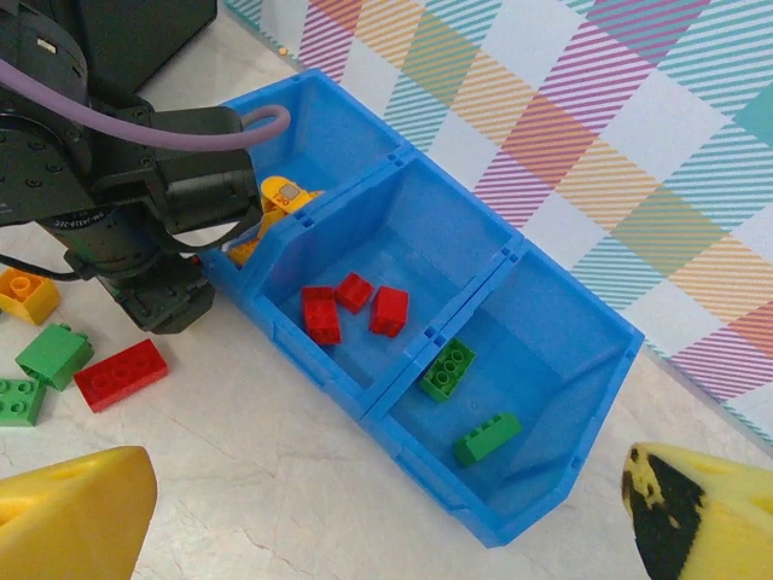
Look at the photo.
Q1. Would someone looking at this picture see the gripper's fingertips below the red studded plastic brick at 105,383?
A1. yes

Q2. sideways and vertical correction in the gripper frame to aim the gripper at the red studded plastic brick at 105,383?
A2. left: 9.0 inches / down: 6.5 inches

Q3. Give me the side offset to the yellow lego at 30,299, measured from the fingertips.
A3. left: 11.4 inches

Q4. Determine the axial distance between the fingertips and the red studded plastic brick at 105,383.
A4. 9.6 inches

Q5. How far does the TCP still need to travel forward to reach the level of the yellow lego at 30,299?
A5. 10.7 inches

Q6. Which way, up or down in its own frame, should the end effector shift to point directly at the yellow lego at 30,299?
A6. down

